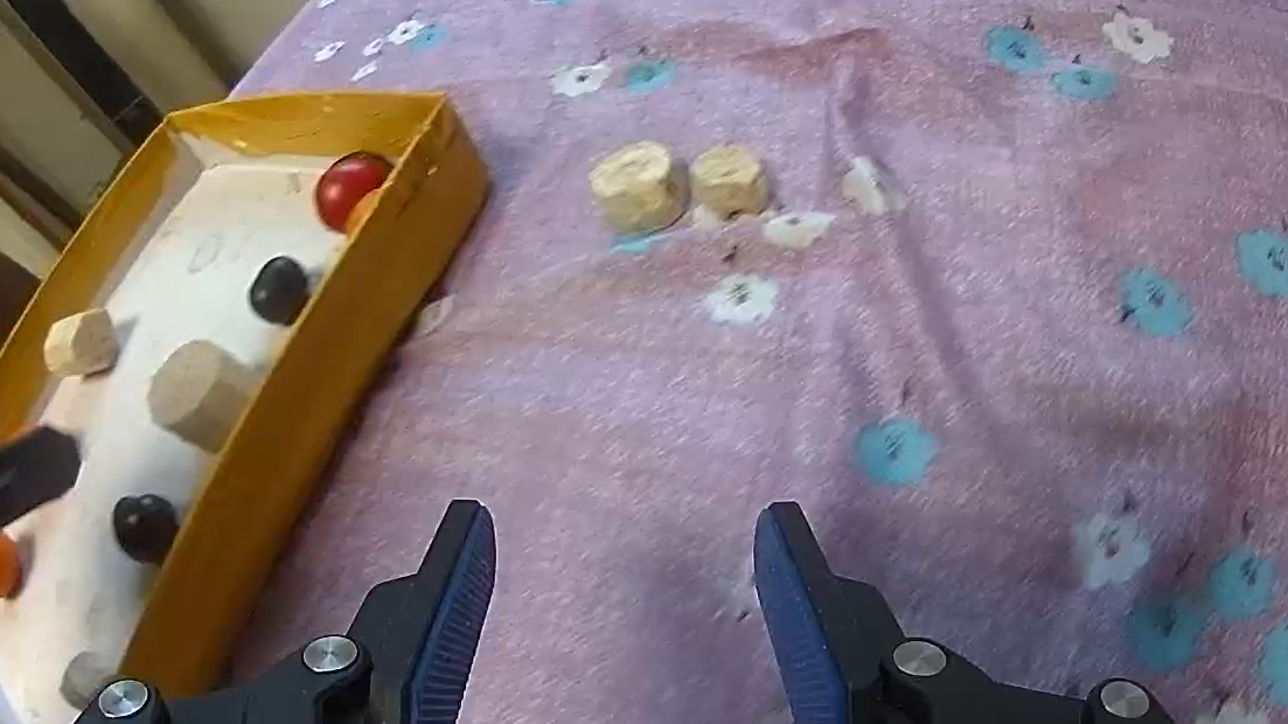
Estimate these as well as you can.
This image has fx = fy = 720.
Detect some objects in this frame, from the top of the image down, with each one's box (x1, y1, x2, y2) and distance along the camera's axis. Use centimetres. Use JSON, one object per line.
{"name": "beige wooden block", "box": [589, 141, 685, 235], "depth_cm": 21.5}
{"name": "beige wooden block", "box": [691, 145, 770, 218], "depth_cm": 20.6}
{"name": "red ball", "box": [314, 152, 392, 232], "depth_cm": 25.9}
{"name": "black ball", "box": [248, 256, 312, 326], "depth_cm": 25.2}
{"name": "beige wooden block", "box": [43, 308, 119, 378], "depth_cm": 28.0}
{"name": "beige wooden block", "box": [148, 340, 256, 453], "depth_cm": 21.9}
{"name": "black ball", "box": [112, 494, 179, 564], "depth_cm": 20.9}
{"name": "beige wooden block", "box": [60, 649, 116, 711], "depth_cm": 17.6}

